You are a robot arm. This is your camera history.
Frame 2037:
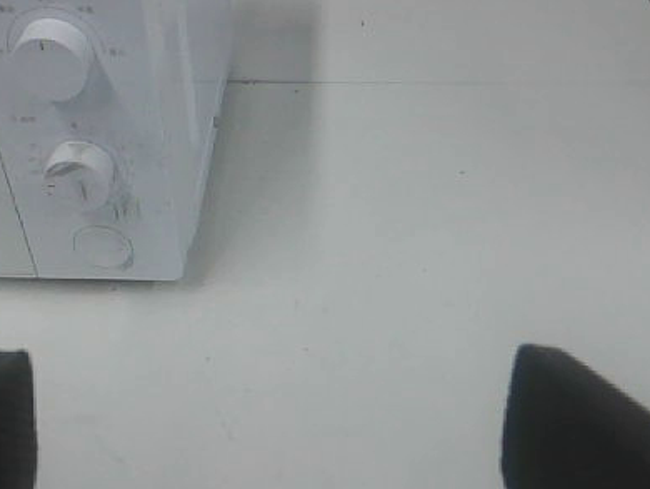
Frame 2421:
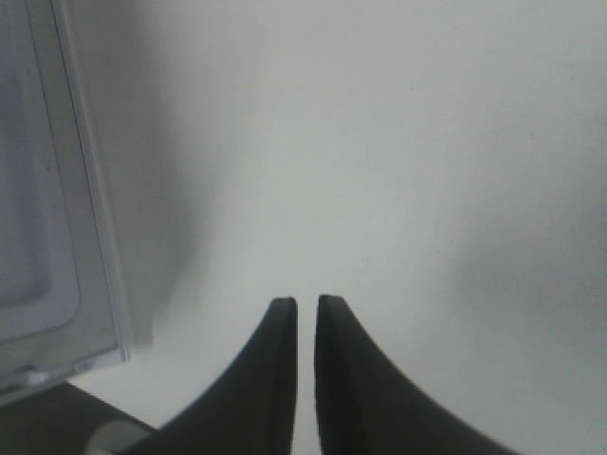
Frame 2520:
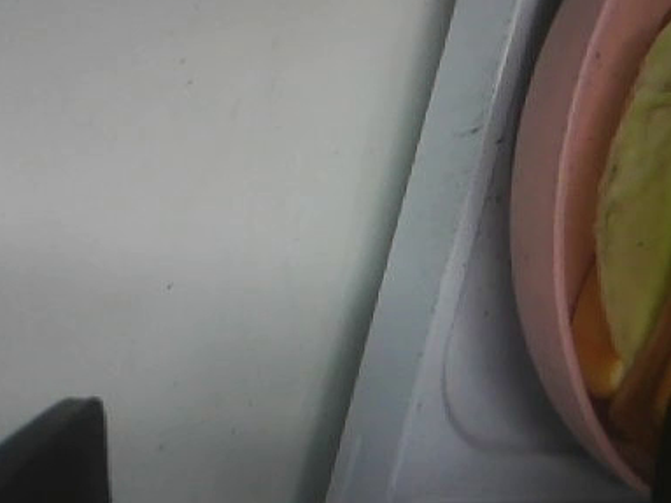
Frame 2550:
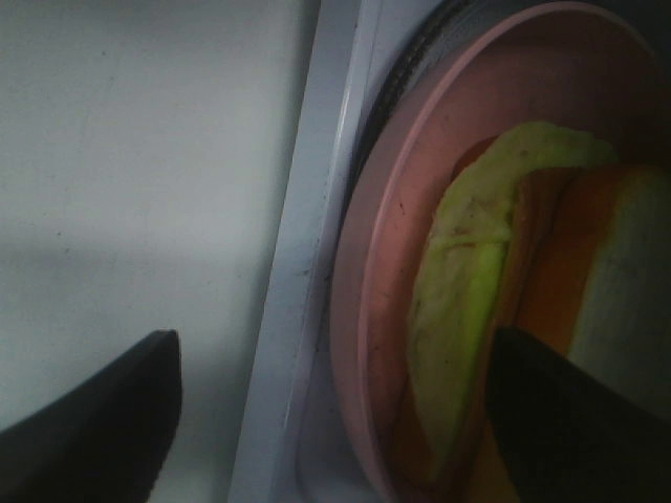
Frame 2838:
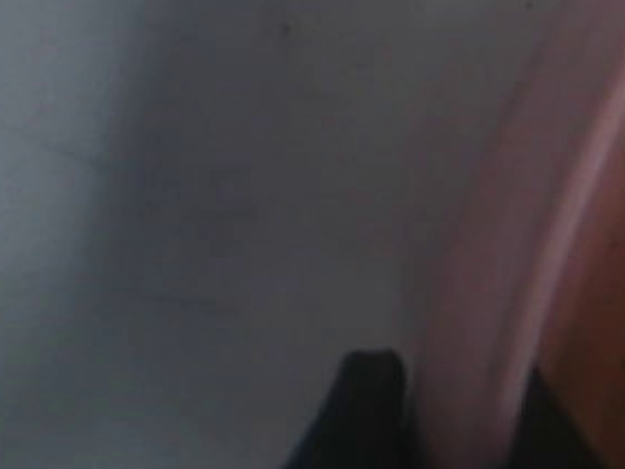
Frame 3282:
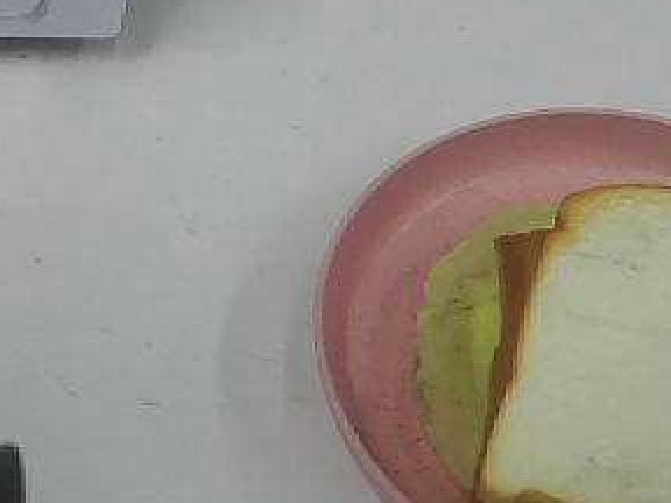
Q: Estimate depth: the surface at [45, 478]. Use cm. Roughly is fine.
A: Around 40 cm.
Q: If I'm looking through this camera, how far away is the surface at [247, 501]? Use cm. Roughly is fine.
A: Around 39 cm.
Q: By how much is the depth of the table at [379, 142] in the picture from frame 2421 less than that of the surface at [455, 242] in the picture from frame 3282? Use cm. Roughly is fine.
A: 20 cm.
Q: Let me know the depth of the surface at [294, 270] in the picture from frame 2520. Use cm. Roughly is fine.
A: Around 28 cm.
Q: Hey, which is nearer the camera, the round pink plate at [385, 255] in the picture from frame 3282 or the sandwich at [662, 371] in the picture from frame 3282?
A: The sandwich.
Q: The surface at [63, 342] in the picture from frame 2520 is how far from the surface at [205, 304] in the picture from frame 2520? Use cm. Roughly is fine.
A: Around 4 cm.
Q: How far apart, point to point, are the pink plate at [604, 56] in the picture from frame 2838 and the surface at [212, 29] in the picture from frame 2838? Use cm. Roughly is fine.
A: Around 7 cm.
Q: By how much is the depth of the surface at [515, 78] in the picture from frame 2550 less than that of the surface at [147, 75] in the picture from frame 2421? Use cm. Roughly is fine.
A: 9 cm.
